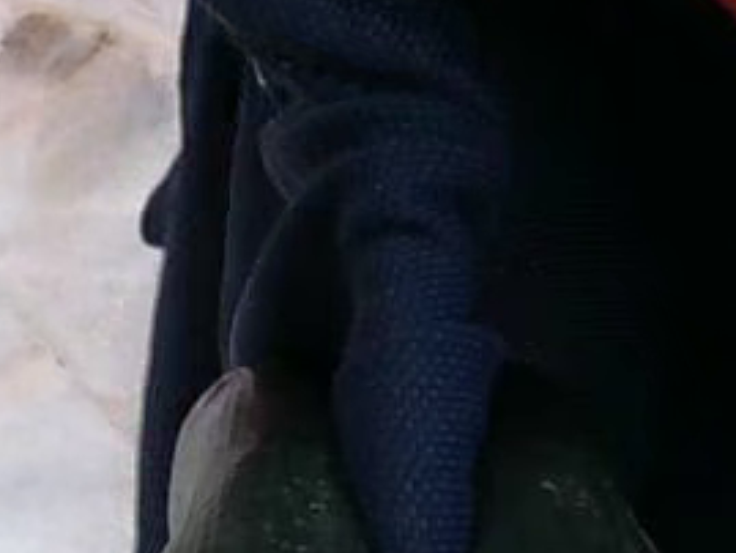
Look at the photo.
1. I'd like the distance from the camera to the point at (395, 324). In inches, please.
That's 2.8 in.
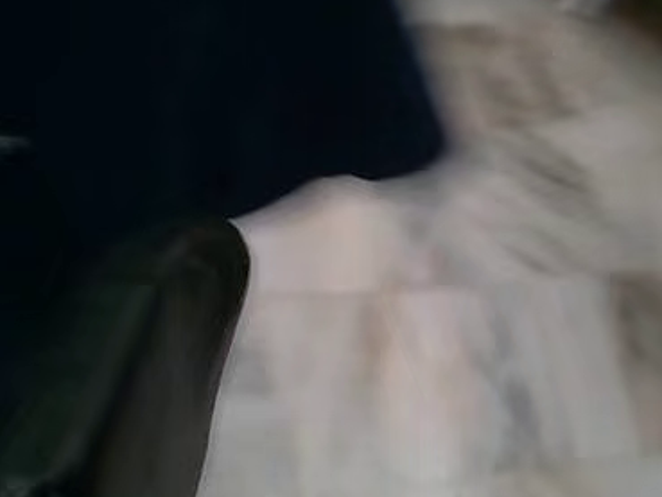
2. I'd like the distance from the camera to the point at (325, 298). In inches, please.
That's 38.1 in.
